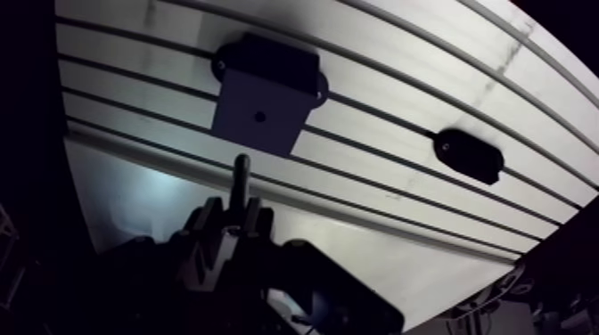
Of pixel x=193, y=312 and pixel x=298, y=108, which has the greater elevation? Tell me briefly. Pixel x=193, y=312 is higher.
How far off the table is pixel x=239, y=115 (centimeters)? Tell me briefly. Its height is 7.0 cm.
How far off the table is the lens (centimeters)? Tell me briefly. It's 29.3 cm up.
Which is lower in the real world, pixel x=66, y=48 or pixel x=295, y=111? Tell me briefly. It's pixel x=66, y=48.
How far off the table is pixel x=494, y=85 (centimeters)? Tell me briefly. Its height is 0.0 cm.
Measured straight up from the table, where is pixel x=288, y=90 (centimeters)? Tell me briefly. Its height is 7.0 cm.
